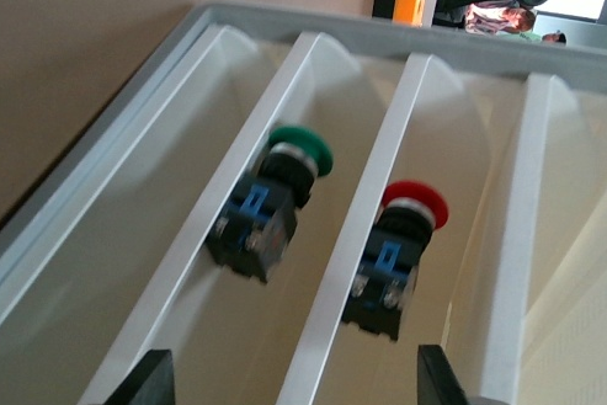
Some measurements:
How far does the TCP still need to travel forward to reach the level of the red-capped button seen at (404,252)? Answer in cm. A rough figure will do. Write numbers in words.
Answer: seven centimetres
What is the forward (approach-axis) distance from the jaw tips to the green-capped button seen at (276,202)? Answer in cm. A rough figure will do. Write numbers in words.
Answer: seven centimetres
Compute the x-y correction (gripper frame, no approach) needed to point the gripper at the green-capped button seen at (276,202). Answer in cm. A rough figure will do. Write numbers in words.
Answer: left: one centimetre, up: five centimetres
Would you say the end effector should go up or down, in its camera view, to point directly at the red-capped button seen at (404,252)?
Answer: up
